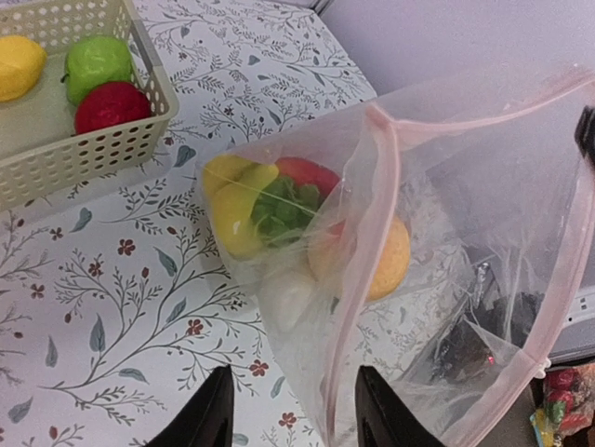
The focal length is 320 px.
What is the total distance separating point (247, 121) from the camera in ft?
1.30

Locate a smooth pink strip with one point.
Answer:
(346,307)

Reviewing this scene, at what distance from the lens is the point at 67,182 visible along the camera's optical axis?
0.24 metres

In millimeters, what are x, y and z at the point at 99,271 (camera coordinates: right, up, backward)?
(-170, -46, -239)

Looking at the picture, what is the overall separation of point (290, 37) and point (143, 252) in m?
0.48

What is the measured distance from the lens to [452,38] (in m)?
0.51

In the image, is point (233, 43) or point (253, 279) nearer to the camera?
point (253, 279)

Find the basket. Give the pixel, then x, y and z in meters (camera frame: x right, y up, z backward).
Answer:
(102, 149), at (-0.161, 0.058, -0.228)

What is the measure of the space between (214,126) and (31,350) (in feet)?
1.02

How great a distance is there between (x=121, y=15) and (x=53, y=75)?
0.344 feet

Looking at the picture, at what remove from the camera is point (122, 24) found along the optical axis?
0.904 ft

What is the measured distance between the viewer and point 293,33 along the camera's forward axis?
0.55 m

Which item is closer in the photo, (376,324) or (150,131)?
(150,131)

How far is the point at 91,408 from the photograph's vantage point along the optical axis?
19.0cm

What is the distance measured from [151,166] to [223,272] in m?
0.13

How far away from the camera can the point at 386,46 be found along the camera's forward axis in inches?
24.24

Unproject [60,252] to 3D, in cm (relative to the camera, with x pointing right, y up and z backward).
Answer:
(-20.5, -2.9, -22.5)

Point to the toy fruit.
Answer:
(237, 209)

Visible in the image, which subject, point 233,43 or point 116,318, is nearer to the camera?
point 116,318

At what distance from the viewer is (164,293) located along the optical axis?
0.26m

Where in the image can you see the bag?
(465,168)
